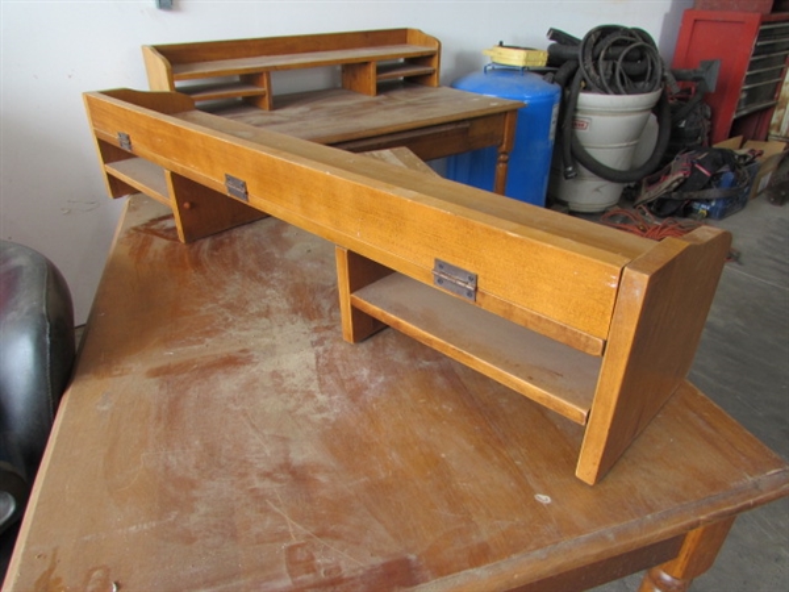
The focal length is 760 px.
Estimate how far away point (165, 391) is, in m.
1.731
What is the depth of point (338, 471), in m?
1.593
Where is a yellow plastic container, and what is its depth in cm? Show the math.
Location: (517, 55)
Edges: (483, 53), (547, 59)
Apparent size = sqrt((547 - 483)^2 + (59 - 53)^2) = 64 px
Actual size ≈ 29.4 cm
Depth = focal length * actual size / apparent size = 760 * 29.4 / 64 = 349.1 cm
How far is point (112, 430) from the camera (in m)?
1.654
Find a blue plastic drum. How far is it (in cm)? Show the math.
Location: (525, 134)
Edges: (508, 196), (520, 70)
Apparent size = sqrt((520 - 508)^2 + (196 - 70)^2) = 127 px
Actual size ≈ 59.0 cm
Depth = focal length * actual size / apparent size = 760 * 59.0 / 127 = 353.1 cm
